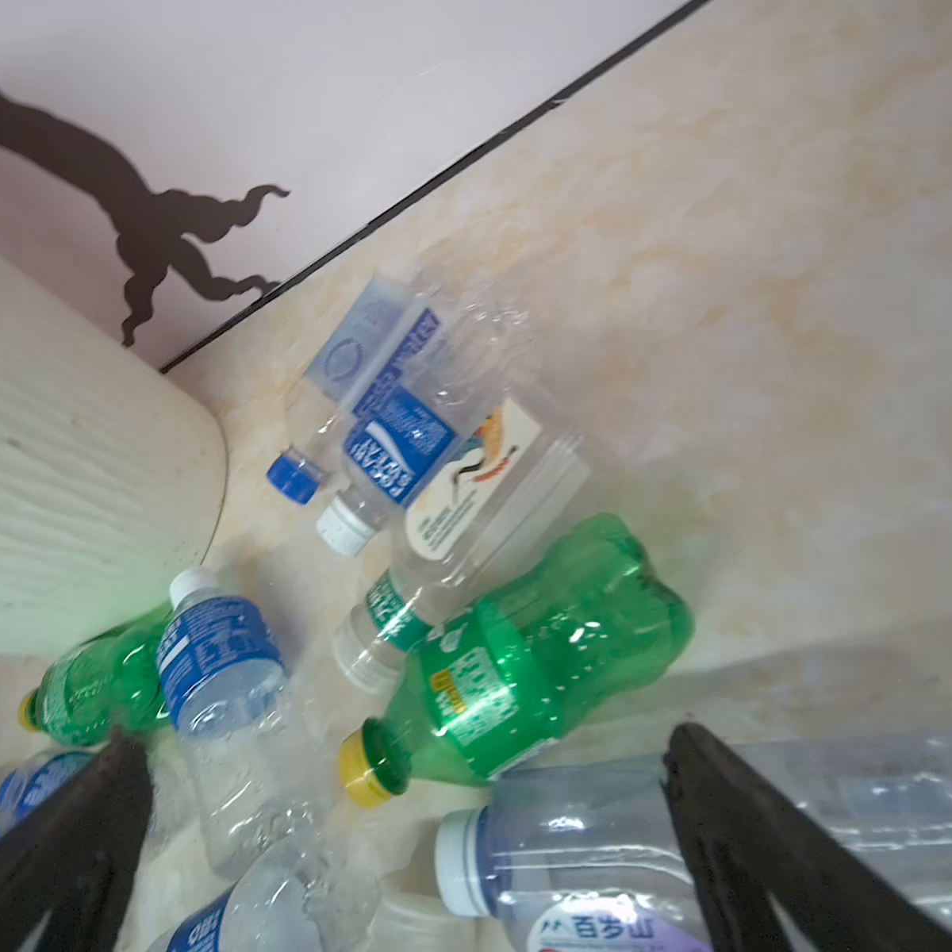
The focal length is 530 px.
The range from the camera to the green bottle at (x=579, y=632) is 19.6 centimetres.
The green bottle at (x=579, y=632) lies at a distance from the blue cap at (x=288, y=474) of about 20.2 centimetres.
